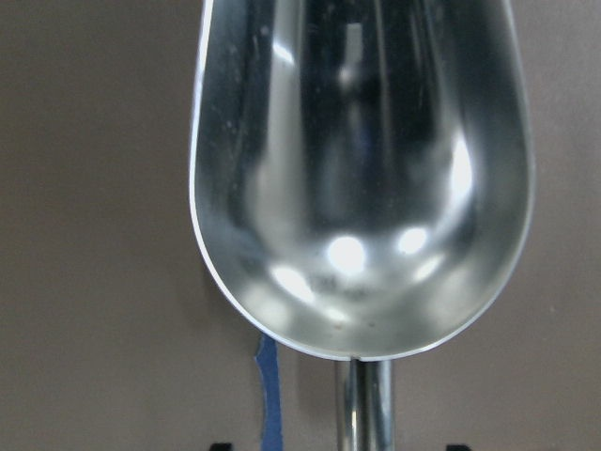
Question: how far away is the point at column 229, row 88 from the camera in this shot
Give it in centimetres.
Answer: 13.1 cm

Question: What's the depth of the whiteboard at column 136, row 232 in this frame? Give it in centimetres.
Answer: Whiteboard not found

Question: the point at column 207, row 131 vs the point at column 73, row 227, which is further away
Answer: The point at column 73, row 227

